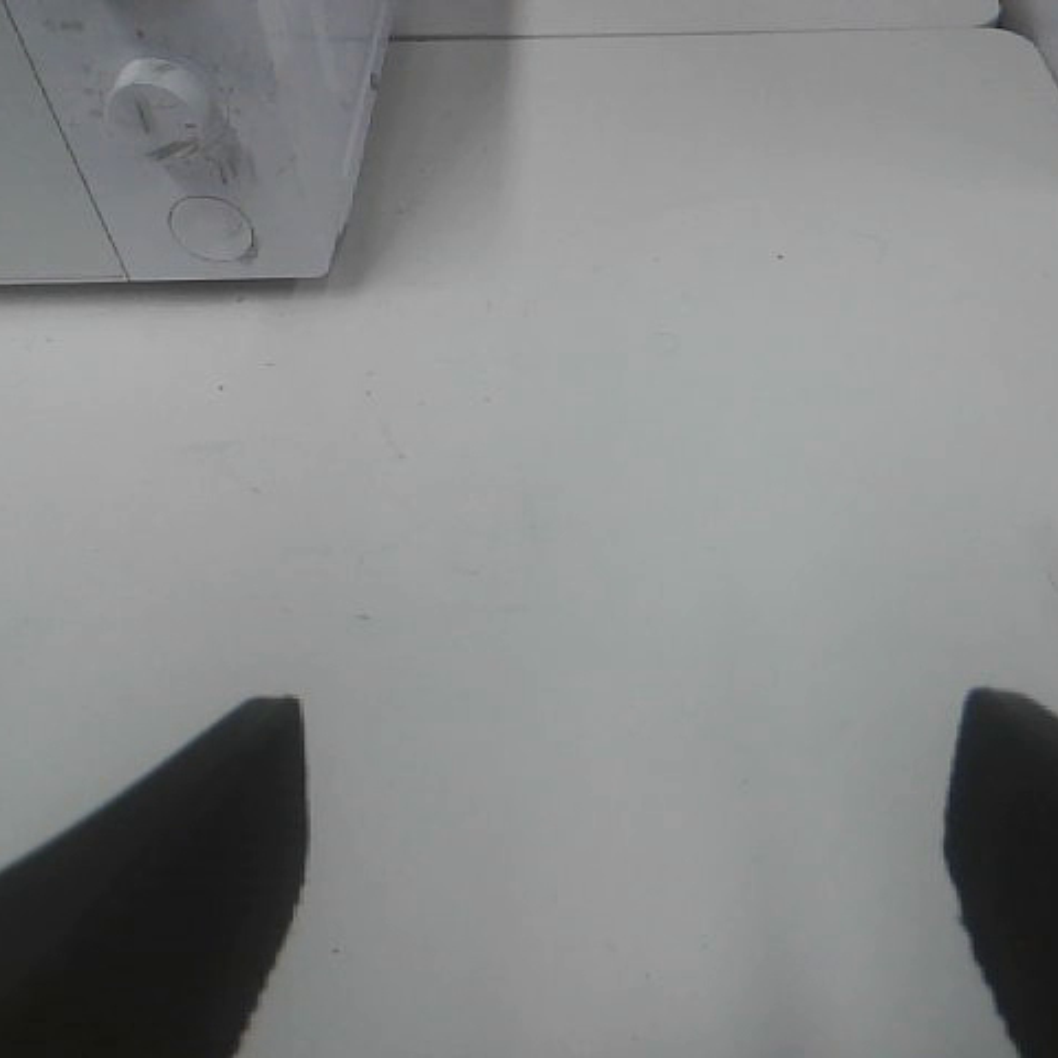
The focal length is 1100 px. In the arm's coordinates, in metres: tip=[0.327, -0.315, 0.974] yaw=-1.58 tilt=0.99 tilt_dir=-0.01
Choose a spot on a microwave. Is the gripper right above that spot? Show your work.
Microwave: pixel (168, 133)
Where the gripper would land: below the picture
Error right in the picture ≈ -0.175 m
Error up in the picture ≈ 0.325 m
Picture right, in the arm's axes = (cos(yaw), sin(yaw)) = (cos(-1.58), sin(-1.58)) = (-0.009, -1.000)
Picture up, in the arm's axes = (-sin(yaw), cos(yaw)) = (1.000, -0.009)
Move = error right × picture right + error up × picture up = -0.175 × (-0.009, -1.000) + 0.325 × (1.000, -0.009) = (0.327, 0.172) m
New position = tip + move = (0.327, -0.315) + (0.327, 0.172) = (0.654, -0.143) m
Distance to move = √(0.327² + 0.172²) = 0.369 m
Lined up (within 0.02 m)? 0.369 ≥ 0.02, so no
